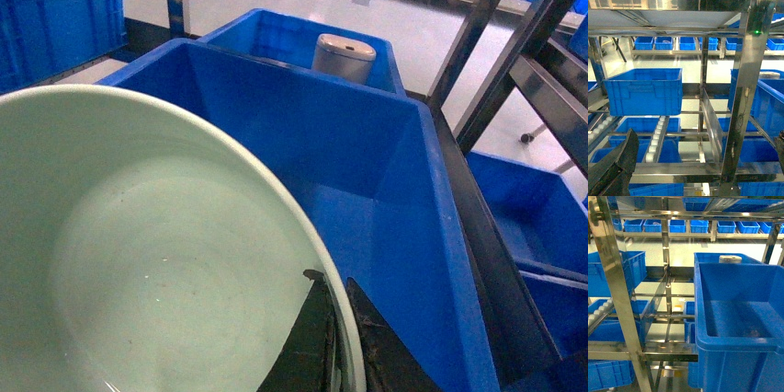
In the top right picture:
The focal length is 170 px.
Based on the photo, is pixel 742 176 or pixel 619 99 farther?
pixel 619 99

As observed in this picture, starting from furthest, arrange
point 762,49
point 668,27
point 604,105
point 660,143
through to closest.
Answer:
point 604,105
point 660,143
point 668,27
point 762,49

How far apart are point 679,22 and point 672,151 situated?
32.64 inches

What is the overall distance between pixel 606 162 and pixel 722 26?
0.455 meters

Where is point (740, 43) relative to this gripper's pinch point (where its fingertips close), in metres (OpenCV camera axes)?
(0.077, -0.116, 0.172)

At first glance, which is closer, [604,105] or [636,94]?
[636,94]

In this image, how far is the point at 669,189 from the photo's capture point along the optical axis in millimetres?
692

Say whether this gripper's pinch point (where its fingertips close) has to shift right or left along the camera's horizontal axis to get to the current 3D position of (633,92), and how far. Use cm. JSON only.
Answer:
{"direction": "left", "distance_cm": 23.4}

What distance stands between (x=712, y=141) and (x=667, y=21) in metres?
0.449

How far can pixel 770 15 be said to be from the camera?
237 millimetres

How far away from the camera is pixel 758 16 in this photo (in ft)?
0.778

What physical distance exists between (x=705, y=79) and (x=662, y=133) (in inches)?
21.89

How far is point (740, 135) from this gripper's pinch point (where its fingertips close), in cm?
28.0

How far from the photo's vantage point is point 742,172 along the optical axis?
16.71 inches

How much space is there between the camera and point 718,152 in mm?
520

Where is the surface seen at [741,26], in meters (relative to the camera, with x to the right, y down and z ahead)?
(0.090, -0.117, 0.265)

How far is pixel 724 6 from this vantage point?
234 mm

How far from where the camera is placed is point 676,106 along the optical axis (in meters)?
0.731

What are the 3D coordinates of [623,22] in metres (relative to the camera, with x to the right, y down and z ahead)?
(-0.152, -0.185, 0.412)

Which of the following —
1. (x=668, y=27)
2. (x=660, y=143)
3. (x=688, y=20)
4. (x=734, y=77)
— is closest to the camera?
(x=734, y=77)

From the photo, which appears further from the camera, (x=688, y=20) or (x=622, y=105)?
(x=622, y=105)

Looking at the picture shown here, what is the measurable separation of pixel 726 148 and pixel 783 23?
38.2 centimetres

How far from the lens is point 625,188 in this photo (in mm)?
86

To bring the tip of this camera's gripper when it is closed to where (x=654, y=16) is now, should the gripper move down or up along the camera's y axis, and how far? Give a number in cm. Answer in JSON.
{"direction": "up", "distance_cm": 18.7}

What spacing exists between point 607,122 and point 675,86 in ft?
1.071

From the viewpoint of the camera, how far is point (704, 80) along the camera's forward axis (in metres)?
1.082

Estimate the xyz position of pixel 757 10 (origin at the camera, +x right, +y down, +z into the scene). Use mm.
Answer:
(103, -127, 233)
